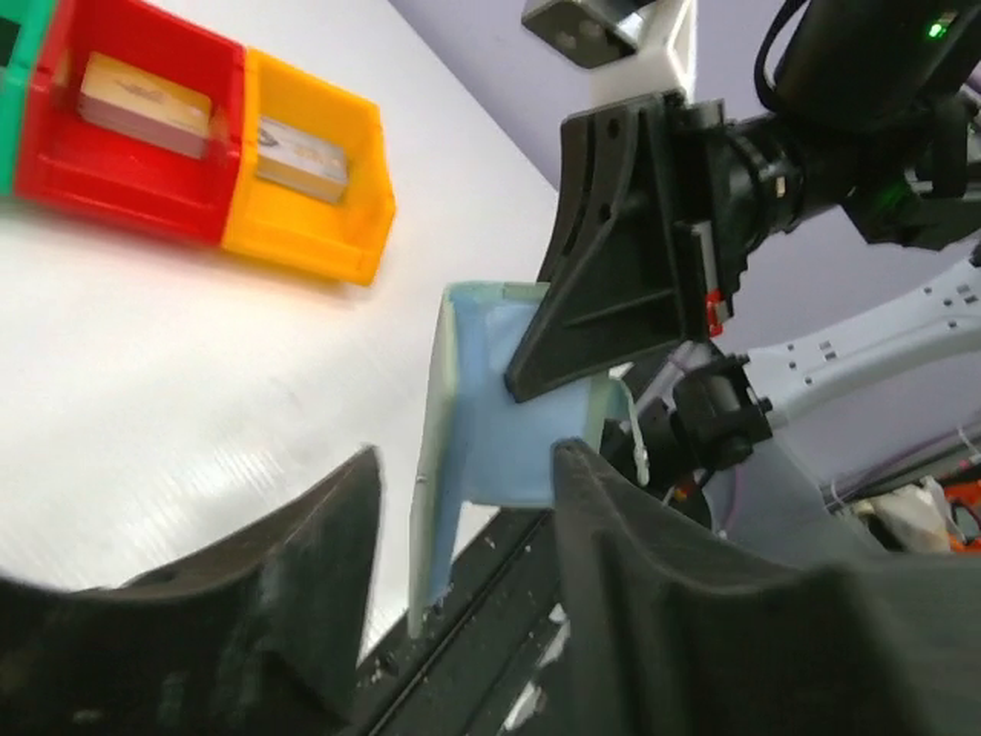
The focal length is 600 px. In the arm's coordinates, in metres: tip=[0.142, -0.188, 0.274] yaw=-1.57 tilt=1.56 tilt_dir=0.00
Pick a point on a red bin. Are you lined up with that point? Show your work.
Red bin: pixel (92, 177)
Spot straight below the gripper: (215, 671)
Offset right in the picture: about -0.165 m
Offset up in the picture: about 0.261 m
Picture right, in the arm's axes = (cos(yaw), sin(yaw)) = (cos(-1.57), sin(-1.57)) = (0.001, -1.000)
Picture up, in the arm's axes = (-sin(yaw), cos(yaw)) = (1.000, 0.001)
Move = offset right * picture right + offset up * picture up = -0.165 * (0.001, -1.000) + 0.261 * (1.000, 0.001) = (0.261, 0.165) m
Target = tip + move = (0.142, -0.188) + (0.261, 0.165) = (0.403, -0.023) m
Distance to move = sqrt(0.261^2 + 0.165^2) = 0.309 m
Lined up (within 0.02 m)? 0.309 >= 0.02, so no
